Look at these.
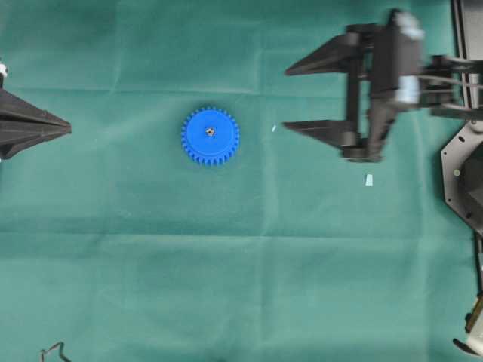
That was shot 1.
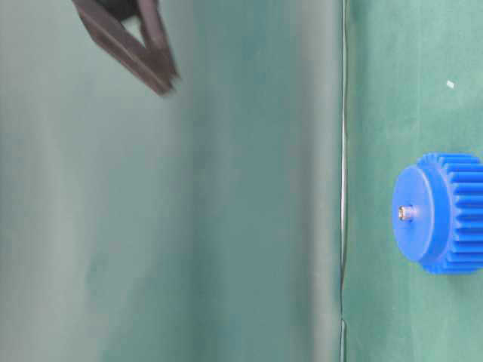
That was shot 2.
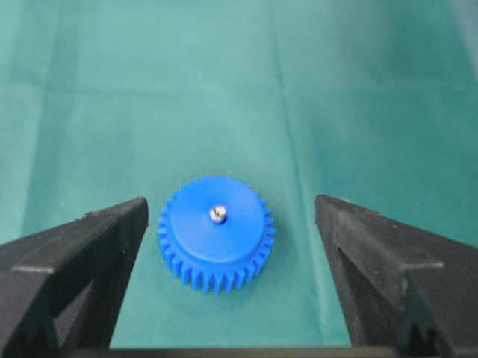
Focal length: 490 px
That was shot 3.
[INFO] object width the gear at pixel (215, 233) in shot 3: 91 millimetres.
